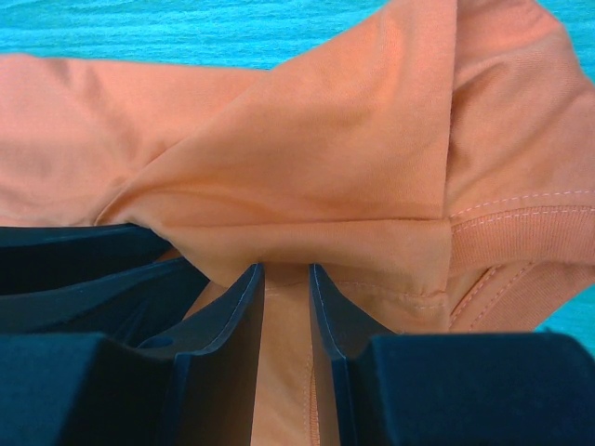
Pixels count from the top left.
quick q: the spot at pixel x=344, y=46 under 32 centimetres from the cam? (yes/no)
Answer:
yes
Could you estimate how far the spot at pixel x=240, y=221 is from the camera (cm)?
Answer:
16.3 centimetres
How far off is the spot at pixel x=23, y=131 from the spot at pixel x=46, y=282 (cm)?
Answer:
11.2 centimetres
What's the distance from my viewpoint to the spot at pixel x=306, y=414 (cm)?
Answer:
18.0 centimetres
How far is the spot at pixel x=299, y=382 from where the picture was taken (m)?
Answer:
0.179 metres
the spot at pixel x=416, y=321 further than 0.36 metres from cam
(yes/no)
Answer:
no
